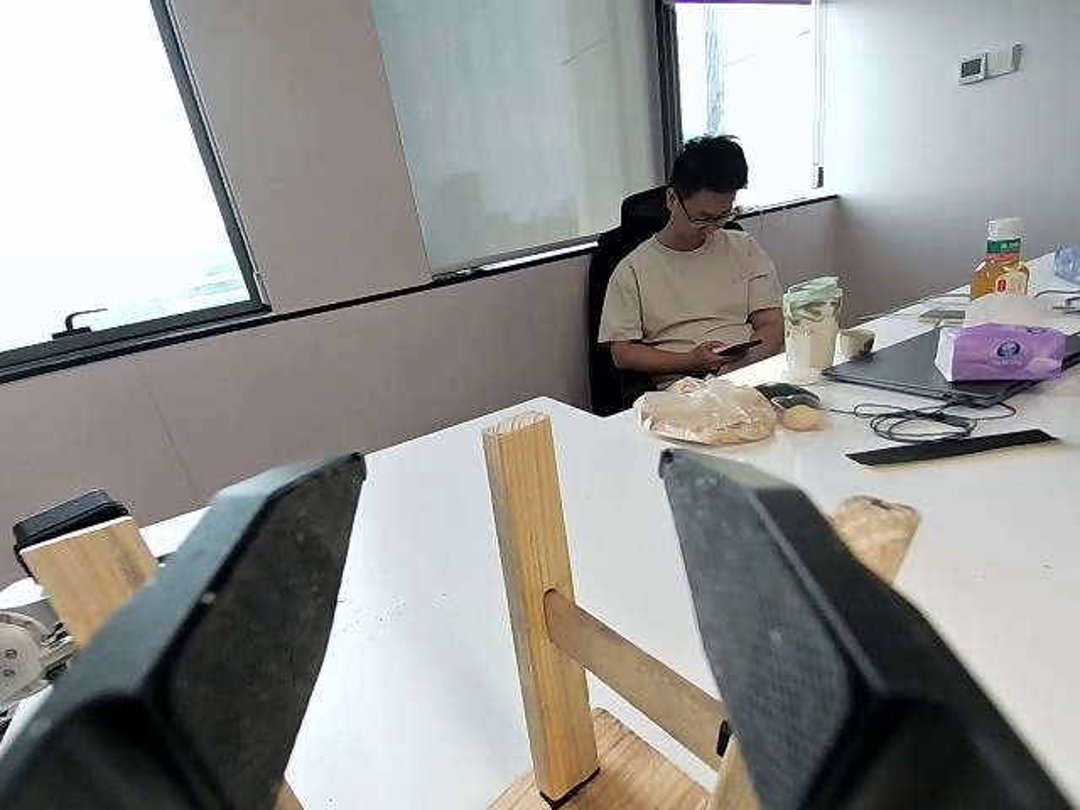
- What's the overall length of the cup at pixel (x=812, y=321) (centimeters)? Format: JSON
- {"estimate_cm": 14.6}
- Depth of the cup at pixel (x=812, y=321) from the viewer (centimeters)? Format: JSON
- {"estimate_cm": 83.6}
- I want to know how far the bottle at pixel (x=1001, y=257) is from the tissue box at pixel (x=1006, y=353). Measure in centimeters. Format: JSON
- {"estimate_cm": 19.0}
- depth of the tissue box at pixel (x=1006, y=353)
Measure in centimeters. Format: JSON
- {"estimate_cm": 66.4}
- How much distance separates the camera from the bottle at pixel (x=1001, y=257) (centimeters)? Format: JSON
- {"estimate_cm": 74.7}
